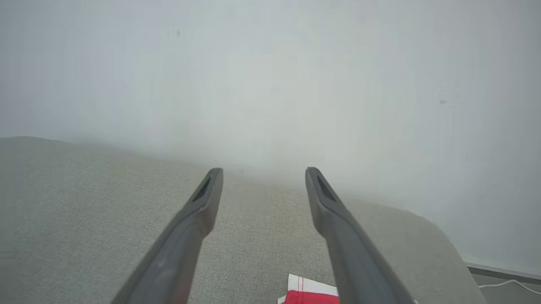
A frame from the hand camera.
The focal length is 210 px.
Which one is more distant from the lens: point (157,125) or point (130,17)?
Point (157,125)
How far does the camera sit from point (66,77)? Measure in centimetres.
~53.1 centimeters
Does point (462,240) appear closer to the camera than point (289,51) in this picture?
No
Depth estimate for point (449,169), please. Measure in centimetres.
~48.8 centimeters
